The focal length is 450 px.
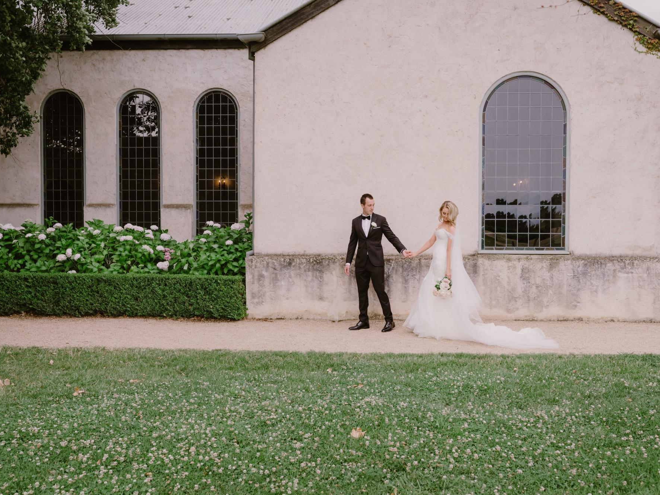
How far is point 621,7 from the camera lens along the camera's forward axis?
803 cm

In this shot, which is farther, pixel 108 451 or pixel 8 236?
pixel 8 236

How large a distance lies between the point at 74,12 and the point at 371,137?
22.8 ft

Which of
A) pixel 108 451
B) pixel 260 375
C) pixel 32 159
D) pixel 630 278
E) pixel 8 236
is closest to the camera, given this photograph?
pixel 108 451

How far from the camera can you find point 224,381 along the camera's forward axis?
501 centimetres

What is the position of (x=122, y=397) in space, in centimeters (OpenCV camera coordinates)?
(-205, 148, 454)

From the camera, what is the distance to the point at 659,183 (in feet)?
26.6

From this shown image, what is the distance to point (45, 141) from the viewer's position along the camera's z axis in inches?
514

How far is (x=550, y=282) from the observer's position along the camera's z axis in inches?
324

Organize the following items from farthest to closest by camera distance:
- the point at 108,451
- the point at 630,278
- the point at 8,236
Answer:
the point at 8,236, the point at 630,278, the point at 108,451

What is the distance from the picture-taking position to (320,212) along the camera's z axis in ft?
28.6

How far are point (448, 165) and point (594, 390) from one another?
4947 millimetres

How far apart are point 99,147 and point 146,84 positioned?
2.20m

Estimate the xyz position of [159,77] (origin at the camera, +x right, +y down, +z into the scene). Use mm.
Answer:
(-4683, -4662, 12581)

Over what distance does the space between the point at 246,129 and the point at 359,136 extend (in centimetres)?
504

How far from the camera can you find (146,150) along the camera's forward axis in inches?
507

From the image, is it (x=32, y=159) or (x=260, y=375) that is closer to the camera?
(x=260, y=375)

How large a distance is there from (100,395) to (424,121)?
6803 mm

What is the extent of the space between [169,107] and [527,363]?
11175 mm

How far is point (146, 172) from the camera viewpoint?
12.9 metres

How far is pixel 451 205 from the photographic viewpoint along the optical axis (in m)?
7.39

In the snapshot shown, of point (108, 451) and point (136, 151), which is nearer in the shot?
point (108, 451)

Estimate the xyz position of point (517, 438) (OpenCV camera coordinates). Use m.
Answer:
(1.52, 1.54, 3.62)
